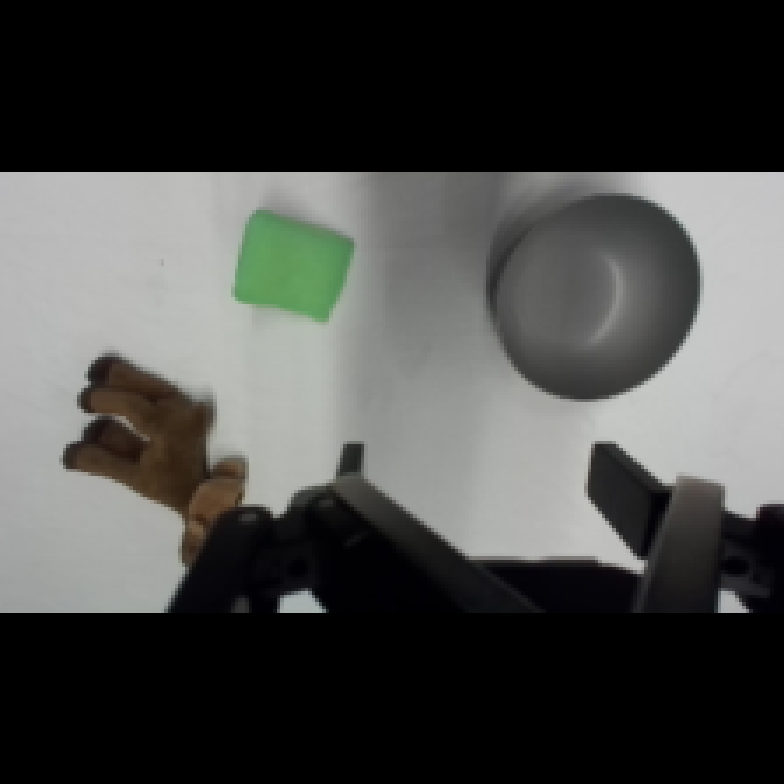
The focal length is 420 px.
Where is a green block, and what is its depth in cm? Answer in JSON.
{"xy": [288, 264], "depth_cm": 37.0}
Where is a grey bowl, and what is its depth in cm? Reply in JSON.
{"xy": [603, 292], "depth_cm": 41.7}
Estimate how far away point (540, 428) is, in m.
0.464
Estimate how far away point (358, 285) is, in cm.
41.5
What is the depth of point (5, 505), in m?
0.478
